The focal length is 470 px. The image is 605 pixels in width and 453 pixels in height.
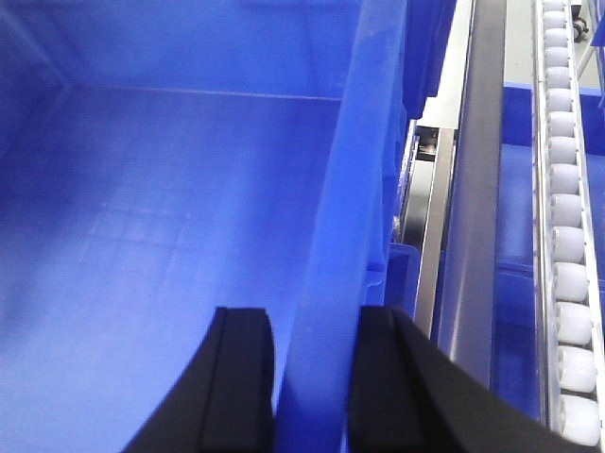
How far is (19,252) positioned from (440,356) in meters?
0.32

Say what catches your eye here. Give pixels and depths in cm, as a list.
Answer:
- roller conveyor strip (567, 246): 38.7 cm

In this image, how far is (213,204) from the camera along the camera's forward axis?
31.4cm

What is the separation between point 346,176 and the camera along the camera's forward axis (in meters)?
0.12

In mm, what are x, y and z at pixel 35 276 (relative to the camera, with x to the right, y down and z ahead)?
(-175, 45, 309)

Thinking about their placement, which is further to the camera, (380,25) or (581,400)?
(581,400)

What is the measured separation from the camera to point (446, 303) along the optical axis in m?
0.33

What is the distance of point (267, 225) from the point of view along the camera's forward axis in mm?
305

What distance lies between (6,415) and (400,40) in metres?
0.28

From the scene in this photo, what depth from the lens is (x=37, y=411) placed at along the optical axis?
0.860ft

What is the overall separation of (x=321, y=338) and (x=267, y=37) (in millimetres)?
234

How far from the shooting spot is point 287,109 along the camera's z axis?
14.30 inches

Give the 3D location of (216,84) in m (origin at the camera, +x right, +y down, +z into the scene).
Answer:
(-0.065, -0.095, 0.356)

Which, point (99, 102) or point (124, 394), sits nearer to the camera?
point (124, 394)

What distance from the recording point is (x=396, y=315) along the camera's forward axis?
108 millimetres

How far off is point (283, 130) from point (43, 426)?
9.35 inches

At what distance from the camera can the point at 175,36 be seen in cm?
34.5

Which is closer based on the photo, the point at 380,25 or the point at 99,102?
the point at 380,25
